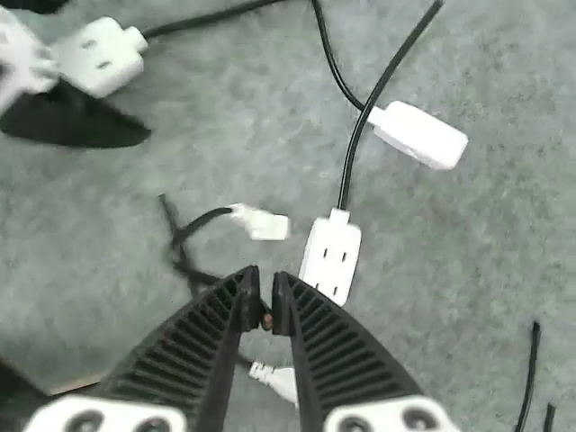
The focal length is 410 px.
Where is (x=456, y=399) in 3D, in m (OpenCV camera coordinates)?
(0.127, 0.137, 0.301)

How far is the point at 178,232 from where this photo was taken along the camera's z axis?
25.3 centimetres

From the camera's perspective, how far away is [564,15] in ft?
0.850

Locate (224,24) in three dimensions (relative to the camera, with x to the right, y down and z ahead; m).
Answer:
(-0.034, -0.107, 0.234)

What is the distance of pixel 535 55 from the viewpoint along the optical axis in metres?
0.261

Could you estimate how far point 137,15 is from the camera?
22.7 centimetres

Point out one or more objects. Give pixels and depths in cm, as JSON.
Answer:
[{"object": "small white plug", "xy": [261, 224], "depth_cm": 25.8}]

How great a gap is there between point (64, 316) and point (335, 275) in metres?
0.169

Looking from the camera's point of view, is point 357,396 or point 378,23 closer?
point 357,396

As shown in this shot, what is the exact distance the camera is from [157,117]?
239mm

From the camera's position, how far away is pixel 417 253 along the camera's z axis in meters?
0.275

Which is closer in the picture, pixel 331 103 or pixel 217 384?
pixel 217 384

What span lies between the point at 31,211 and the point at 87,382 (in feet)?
0.375

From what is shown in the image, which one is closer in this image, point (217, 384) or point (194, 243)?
point (217, 384)

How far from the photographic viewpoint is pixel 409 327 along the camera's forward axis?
0.285 meters

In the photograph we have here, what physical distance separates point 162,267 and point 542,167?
0.848 ft

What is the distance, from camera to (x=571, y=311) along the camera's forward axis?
30.0 centimetres
